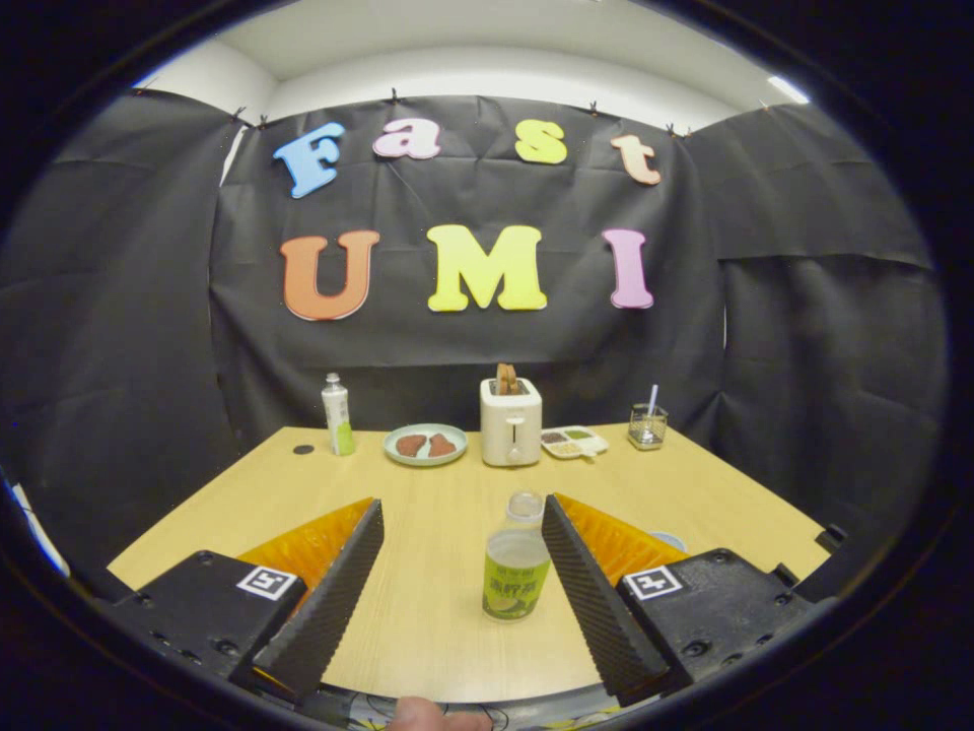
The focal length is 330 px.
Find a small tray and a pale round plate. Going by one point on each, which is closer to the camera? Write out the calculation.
Small tray: at (568, 440), depth ≈ 73.3 cm
Pale round plate: at (424, 429), depth ≈ 81.8 cm
Depths: 73.3 < 81.8
Closer: small tray
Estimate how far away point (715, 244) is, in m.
0.841
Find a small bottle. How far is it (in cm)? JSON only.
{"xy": [514, 546], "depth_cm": 21.8}
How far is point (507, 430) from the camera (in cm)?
64.2
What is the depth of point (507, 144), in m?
0.816
